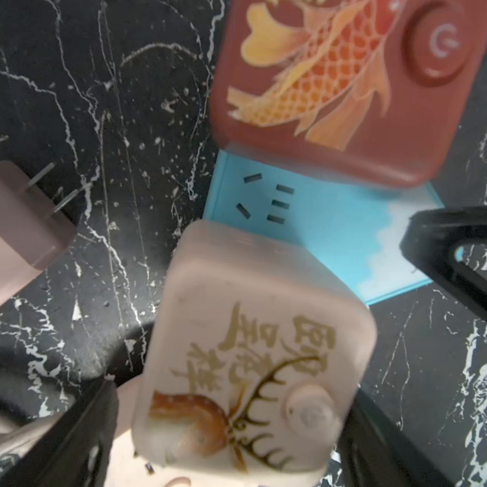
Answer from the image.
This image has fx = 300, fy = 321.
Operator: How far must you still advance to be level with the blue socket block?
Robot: about 7.2 cm
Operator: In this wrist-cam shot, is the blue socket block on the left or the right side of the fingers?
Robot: right
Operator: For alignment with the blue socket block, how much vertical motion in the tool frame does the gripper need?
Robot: up by 3.7 cm
